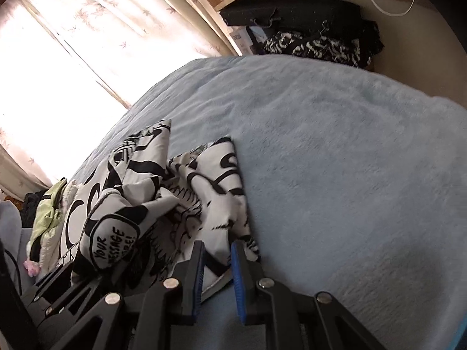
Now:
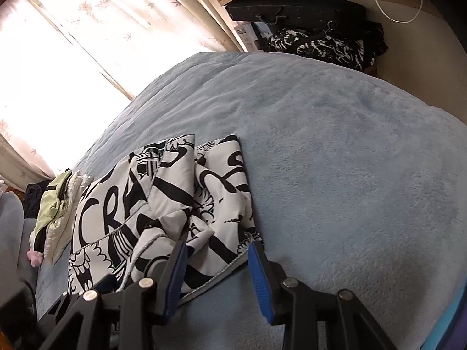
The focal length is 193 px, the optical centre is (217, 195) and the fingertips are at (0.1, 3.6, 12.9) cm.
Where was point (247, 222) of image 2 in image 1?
[241, 229]
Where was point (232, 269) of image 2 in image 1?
[223, 282]
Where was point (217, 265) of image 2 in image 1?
[206, 278]
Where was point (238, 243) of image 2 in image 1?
[228, 254]
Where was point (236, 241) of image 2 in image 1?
[226, 251]
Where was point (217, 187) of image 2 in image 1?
[204, 189]
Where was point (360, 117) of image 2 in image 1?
[362, 110]
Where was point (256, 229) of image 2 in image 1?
[252, 237]
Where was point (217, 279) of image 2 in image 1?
[208, 294]
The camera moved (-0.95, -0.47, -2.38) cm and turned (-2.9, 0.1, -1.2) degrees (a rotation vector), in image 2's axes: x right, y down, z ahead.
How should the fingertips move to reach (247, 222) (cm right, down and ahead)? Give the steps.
Match in image 1: (241, 229)
Lens distortion: small
With the camera's turn undone = (241, 229) rotated by (2.9, -0.1, 1.2) degrees = (240, 219)
Disparity in x = 240 - 247 = -7 px, too small to triangulate
Depth ≈ 17.8 cm
Right of the camera = (x - centre x) * depth / focal length = (247 - 217) * 17.8 / 193 = 2.8 cm
Down from the camera = (y - centre y) * depth / focal length = (222 - 195) * 17.8 / 193 = 2.5 cm
From the fingertips = (right, down, depth) - fingertips = (2.8, 2.5, 17.8) - (0.1, 3.6, 12.9) = (2.7, -1.1, 4.9) cm
If I closed now, would that point be between the fingertips? no
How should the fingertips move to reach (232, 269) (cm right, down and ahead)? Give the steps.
Match in image 1: (223, 282)
Lens distortion: small
With the camera's turn undone = (223, 282) rotated by (2.9, -0.1, 1.2) degrees = (221, 271)
Disparity in x = 221 - 232 = -11 px
Pixels from centre = 221 - 217 = 4 px
Depth = (focal length * move right - pixels from centre * move ahead) / disparity = (193 * (-0.95) - 4 * (-2.38)) / (-11) = (-183.35 - (-9.52)) / (-11) = -173.83 / (-11) = 15.8 cm
Right of the camera ≈ 1.3 cm
Down from the camera ≈ 6.3 cm
From the fingertips = (right, down, depth) - fingertips = (1.3, 6.3, 15.8) - (0.1, 3.6, 12.9) = (1.2, 2.7, 2.9) cm
If I closed now, would that point be between the fingertips? no
